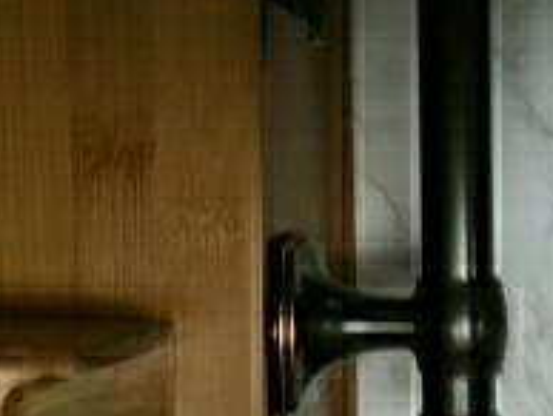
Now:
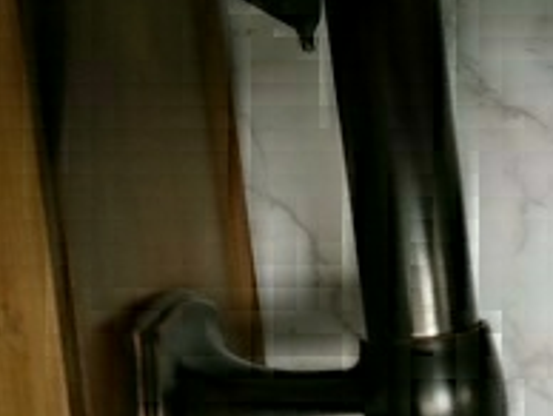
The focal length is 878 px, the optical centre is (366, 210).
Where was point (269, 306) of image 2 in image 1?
[361, 255]
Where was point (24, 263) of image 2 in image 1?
[247, 192]
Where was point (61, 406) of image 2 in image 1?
[259, 274]
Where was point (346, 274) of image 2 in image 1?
[418, 244]
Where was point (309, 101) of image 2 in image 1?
[405, 114]
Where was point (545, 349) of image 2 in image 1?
out of view
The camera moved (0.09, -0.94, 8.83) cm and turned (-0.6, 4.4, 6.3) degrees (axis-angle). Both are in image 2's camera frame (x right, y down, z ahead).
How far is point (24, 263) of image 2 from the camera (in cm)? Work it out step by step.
Match in image 1: (247, 192)
Lens distortion: small
Corrected for the turn = (247, 192) rotated by (0.6, -4.4, -6.3) degrees = (176, 200)
Disparity in x = 176 − 24 = 152 px
Pixels from centre = 176 − 366 = -190 px
Depth = (focal length × move right − pixels from centre × move ahead) / disparity = (878 × 0.09 − (-190) × 8.83) / 152 = (79.02 − (-1677.7)) / 152 = 1756.72 / 152 = 11.6 cm
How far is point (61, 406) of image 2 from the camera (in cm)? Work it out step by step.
Match in image 1: (259, 274)
Lens distortion: small
Corrected for the turn = (259, 274) rotated by (0.6, -4.4, -6.3) degrees = (197, 281)
Disparity in x = 197 − 61 = 136 px
Pixels from centre = 197 − 366 = -169 px
Depth = (focal length × move right − pixels from centre × move ahead) / disparity = (878 × 0.09 − (-169) × 8.83) / 136 = (79.02 − (-1492.27)) / 136 = 1571.29 / 136 = 11.6 cm
